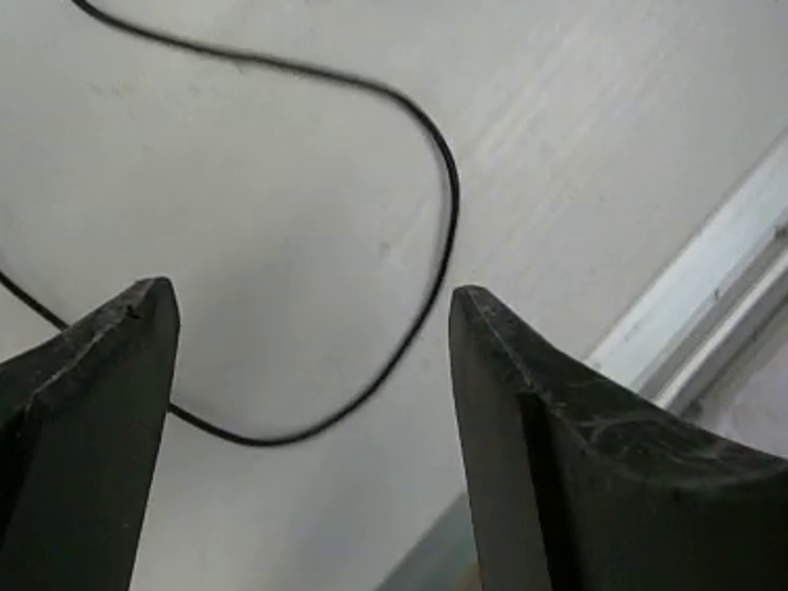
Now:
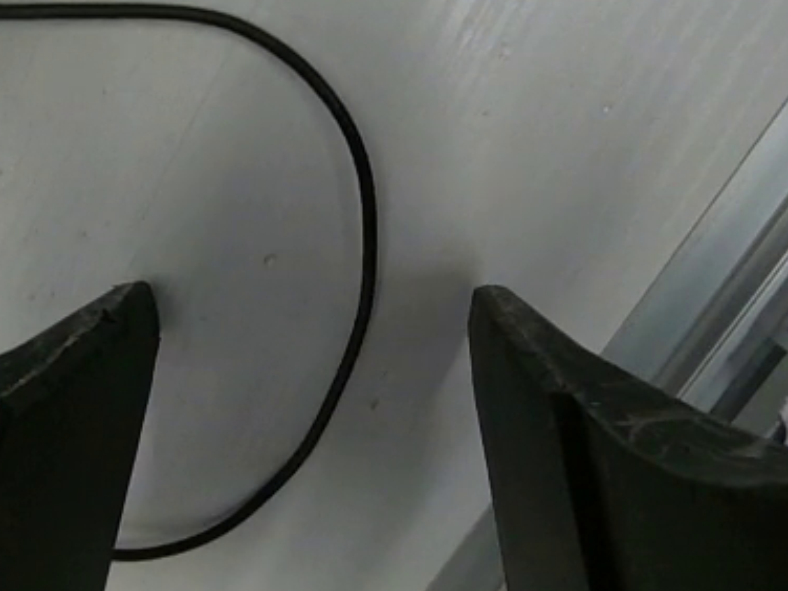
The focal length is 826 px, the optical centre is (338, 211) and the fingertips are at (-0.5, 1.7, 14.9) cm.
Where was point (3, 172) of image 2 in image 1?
[246, 152]
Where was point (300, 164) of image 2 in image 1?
[419, 190]
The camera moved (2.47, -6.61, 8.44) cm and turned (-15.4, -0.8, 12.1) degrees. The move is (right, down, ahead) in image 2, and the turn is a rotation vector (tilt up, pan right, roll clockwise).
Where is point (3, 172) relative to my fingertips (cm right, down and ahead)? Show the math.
Match in image 1: (246, 152)
Lens distortion: small
With the camera's turn undone = (246, 152) rotated by (15.4, 0.8, -12.1) degrees = (218, -58)
Disparity in y = -58 - 172 = -230 px
Pixels from centre = -58 - 211 = -269 px
Depth = (focal length * move down - pixels from centre * move ahead) / disparity = (826 * (-6.61) - (-269) * 8.44) / (-230) = (-5459.86 - (-2270.36)) / (-230) = -3189.5 / (-230) = 13.9 cm
Right of the camera = (x - centre x) * depth / focal length = (3 - 338) * 13.9 / 826 = -5.6 cm
Down from the camera = (y - centre y) * depth / focal length = (172 - 211) * 13.9 / 826 = -0.7 cm
From the fingertips = (right, down, depth) - fingertips = (-5.6, -0.7, 13.9) - (-0.5, 1.7, 14.9) = (-5.1, -2.4, -1.0) cm
Is that point where the fingertips would close? no
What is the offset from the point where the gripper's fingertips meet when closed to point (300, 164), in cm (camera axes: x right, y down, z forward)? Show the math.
Match in image 1: (419, 190)
Lens distortion: small
With the camera's turn undone = (419, 190) rotated by (15.4, 0.8, -12.1) degrees = (404, -57)
Disparity in y = -57 - 164 = -221 px
Pixels from centre = -57 - 211 = -268 px
Depth = (focal length * move down - pixels from centre * move ahead) / disparity = (826 * (-6.61) - (-268) * 8.44) / (-221) = (-5459.86 - (-2261.92)) / (-221) = -3197.94 / (-221) = 14.5 cm
Right of the camera = (x - centre x) * depth / focal length = (300 - 338) * 14.5 / 826 = -0.7 cm
Down from the camera = (y - centre y) * depth / focal length = (164 - 211) * 14.5 / 826 = -0.8 cm
From the fingertips = (right, down, depth) - fingertips = (-0.7, -0.8, 14.5) - (-0.5, 1.7, 14.9) = (-0.2, -2.5, -0.4) cm
Is that point where the fingertips would close? no
